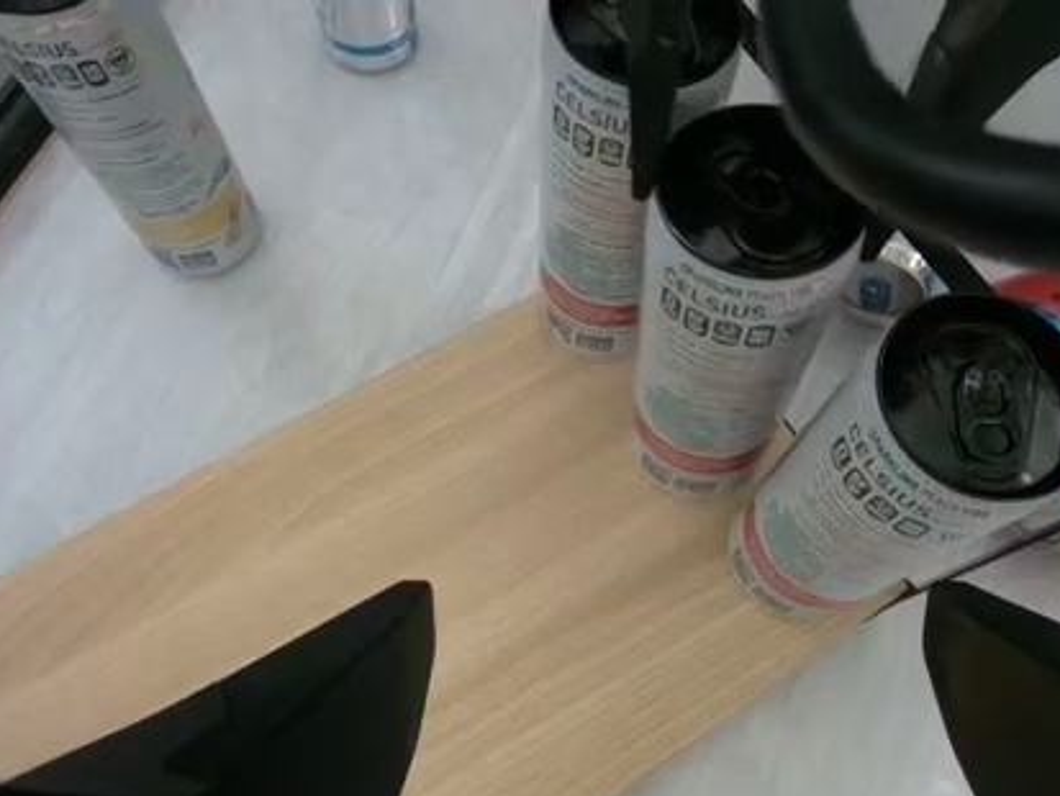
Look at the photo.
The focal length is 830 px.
Does the black-topped can near [953, 435] fit in 3 cm of space side to side?
Options: No | Yes
Answer:
No
Tell me how far into the scene the black-topped can near [953, 435] sits, measured from the camera.
Options: 12.4 cm | 19.5 cm | 30.7 cm | 48.4 cm
Answer:
19.5 cm
How far is it from the slim can near [91, 52] over to the black-topped can near [953, 435]?
Options: 44.8 cm | 14.4 cm | 21.0 cm | 30.7 cm
Answer:
30.7 cm
